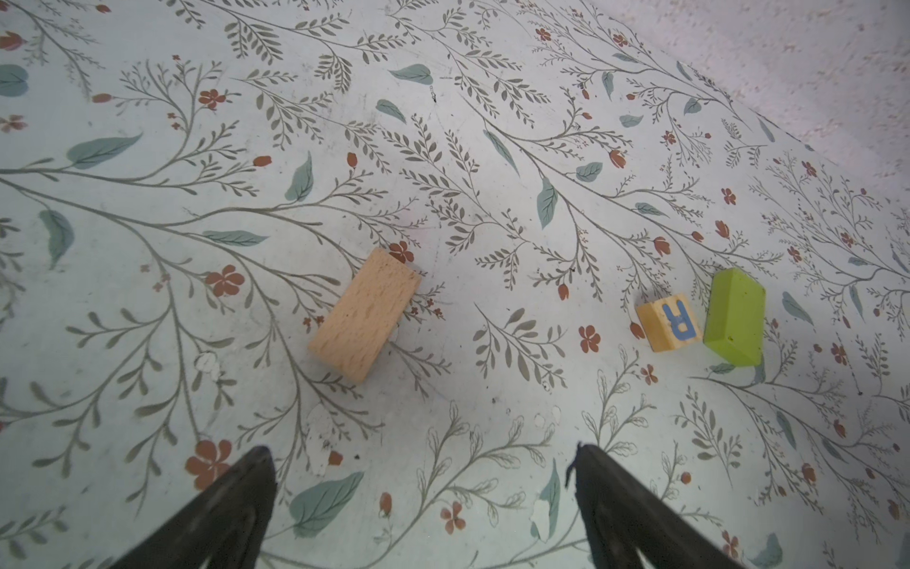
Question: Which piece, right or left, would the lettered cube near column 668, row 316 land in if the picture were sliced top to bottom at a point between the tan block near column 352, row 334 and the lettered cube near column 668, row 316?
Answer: Right

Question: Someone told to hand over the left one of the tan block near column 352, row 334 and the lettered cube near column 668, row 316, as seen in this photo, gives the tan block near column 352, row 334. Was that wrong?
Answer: No

